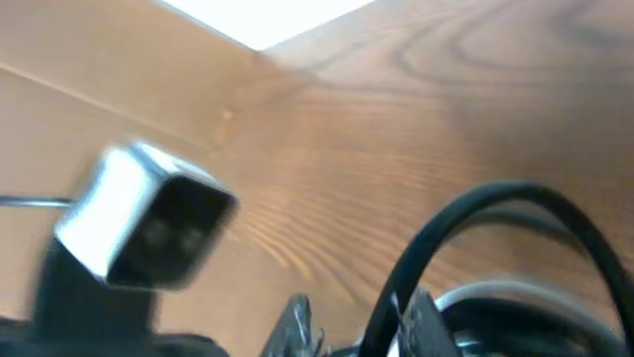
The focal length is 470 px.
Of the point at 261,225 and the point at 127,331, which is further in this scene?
the point at 261,225

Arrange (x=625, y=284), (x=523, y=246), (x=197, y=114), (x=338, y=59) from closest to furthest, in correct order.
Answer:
(x=625, y=284) < (x=523, y=246) < (x=338, y=59) < (x=197, y=114)

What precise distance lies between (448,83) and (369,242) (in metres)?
0.16

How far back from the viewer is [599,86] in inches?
11.26

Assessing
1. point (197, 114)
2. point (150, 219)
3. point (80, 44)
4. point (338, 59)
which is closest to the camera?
point (150, 219)

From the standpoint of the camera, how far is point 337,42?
0.65 m

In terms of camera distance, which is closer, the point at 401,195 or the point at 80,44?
the point at 401,195

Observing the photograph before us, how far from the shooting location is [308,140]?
2.006ft

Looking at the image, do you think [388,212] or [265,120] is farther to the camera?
[265,120]

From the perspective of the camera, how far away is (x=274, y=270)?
0.56 metres

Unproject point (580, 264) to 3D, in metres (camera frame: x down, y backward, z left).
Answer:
(0.048, -0.258, -0.149)

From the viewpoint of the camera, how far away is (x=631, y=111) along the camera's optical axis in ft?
0.86

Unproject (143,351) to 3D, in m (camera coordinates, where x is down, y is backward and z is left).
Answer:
(0.055, -0.155, 0.055)

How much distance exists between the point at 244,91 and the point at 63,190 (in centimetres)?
36.1

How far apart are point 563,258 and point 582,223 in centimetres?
2.6

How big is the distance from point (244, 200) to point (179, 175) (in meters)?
0.58

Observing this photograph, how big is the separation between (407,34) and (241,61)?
0.52 meters

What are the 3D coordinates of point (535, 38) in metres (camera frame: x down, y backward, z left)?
(-0.106, -0.346, -0.166)

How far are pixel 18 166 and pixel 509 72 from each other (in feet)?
2.55

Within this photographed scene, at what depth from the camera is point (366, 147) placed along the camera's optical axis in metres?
0.49

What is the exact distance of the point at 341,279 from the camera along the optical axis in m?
0.45

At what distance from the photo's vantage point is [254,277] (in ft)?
1.97

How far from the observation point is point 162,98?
89.6 centimetres
